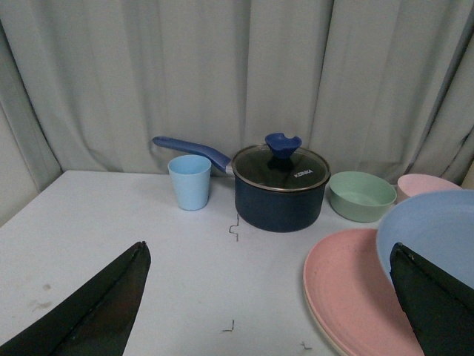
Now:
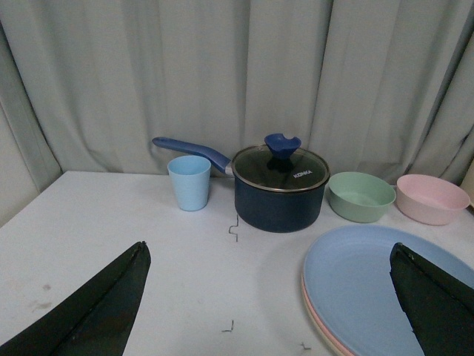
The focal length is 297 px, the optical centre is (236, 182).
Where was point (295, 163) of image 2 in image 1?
[295, 162]
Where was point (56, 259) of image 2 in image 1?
[56, 258]
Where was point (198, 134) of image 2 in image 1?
[198, 133]
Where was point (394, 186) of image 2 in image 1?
[394, 186]
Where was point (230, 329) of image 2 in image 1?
[231, 329]
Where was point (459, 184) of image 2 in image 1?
[460, 183]
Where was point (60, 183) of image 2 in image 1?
[60, 182]
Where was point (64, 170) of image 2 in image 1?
[64, 170]
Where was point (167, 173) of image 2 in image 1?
[167, 173]
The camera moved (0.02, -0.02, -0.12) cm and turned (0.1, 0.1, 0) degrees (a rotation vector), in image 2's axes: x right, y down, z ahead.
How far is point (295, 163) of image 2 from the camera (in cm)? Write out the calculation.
In image 1: (295, 162)
Lens distortion: small
Corrected for the turn = (295, 162) rotated by (-0.1, -0.1, 0) degrees = (294, 163)
Shift in x = 294 - 295 = -1 px, too small to triangulate
Depth by eye ≈ 51.3 cm
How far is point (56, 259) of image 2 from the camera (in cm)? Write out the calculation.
In image 1: (56, 258)
Lens distortion: small
Corrected for the turn = (56, 258) rotated by (-0.1, -0.1, 0) degrees = (55, 259)
Shift in x = 55 - 56 = -1 px, too small to triangulate
Depth by eye ≈ 44.8 cm
